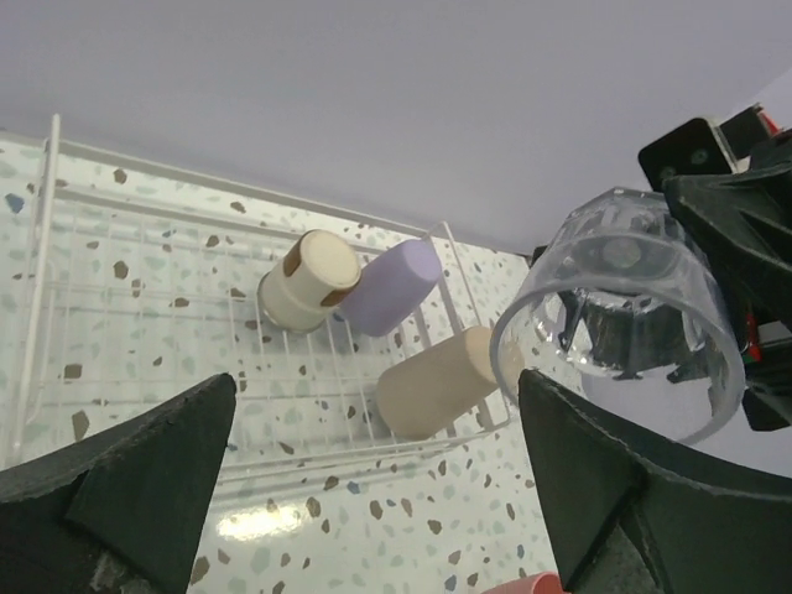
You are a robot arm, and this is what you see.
the lavender tumbler length	13 centimeters.
the lavender tumbler physical width	7 centimeters.
the rack observed depth	46 centimeters.
the lavender tumbler seen at (400, 279) distance from the rack seen at (139, 291)	25 centimeters.
